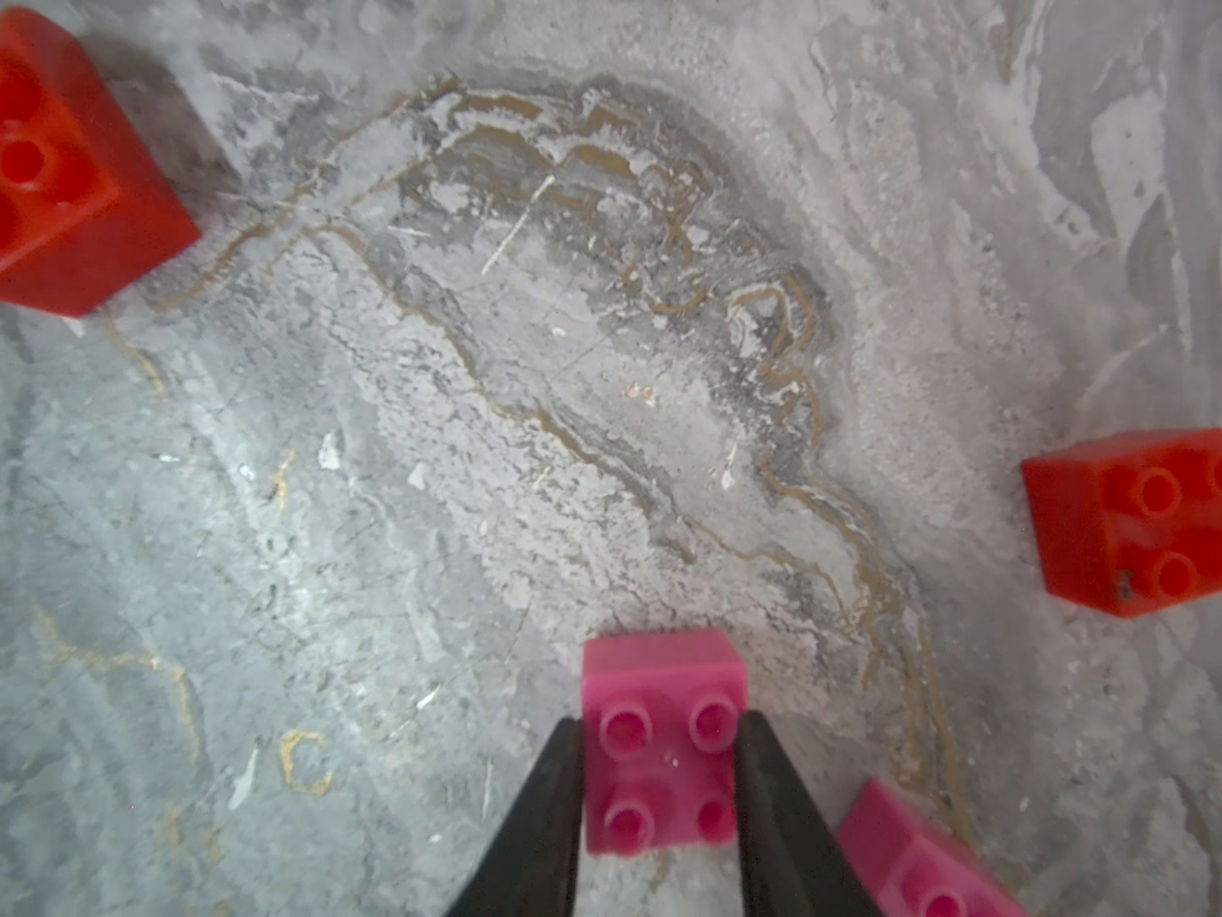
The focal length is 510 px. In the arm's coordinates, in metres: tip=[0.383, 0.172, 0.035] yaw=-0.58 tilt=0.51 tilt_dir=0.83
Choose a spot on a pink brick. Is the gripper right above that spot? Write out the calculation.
Pink brick: at (662, 681)
Spot straight below the gripper: (668, 744)
Gap right in the image: about -0.002 m
Gap up in the image: about 0.012 m
Image right, in the arm's axes = (cos(yaw), sin(yaw)) = (cos(-0.58), sin(-0.58)) = (0.836, -0.548)
Image up, in the arm's axes = (-sin(yaw), cos(yaw)) = (0.548, 0.836)
Move = gap right * image right + gap up * image up = -0.002 * (0.836, -0.548) + 0.012 * (0.548, 0.836) = (0.005, 0.011) m
Target = tip + move = (0.383, 0.172) + (0.005, 0.011) = (0.388, 0.183) m
Length of the move = sqrt(0.005^2 + 0.011^2) = 0.012 m
Lined up (within 0.02 m)? 0.012 < 0.02, so yes
